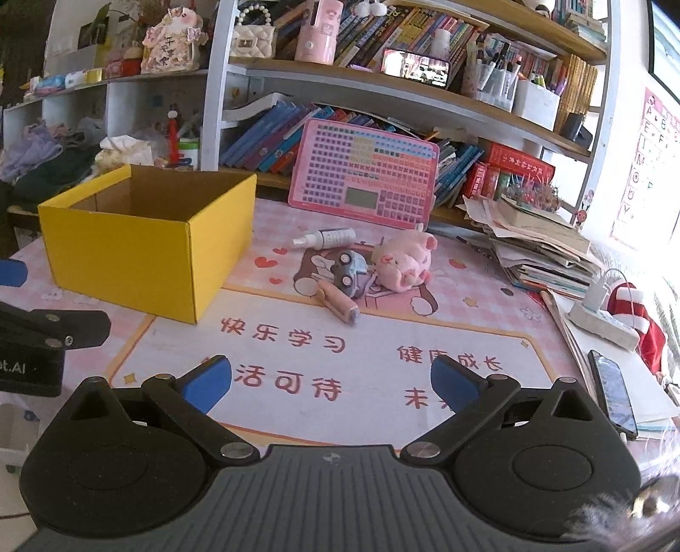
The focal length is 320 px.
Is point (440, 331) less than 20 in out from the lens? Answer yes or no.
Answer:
Yes
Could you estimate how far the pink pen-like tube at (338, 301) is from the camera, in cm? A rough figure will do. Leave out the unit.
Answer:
38
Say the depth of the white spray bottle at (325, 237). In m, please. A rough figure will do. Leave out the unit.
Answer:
0.52
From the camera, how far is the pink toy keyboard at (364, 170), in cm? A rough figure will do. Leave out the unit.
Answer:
68
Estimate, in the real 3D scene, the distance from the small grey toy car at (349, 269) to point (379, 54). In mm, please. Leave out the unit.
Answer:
572
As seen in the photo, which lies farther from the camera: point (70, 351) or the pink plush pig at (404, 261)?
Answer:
pink plush pig at (404, 261)
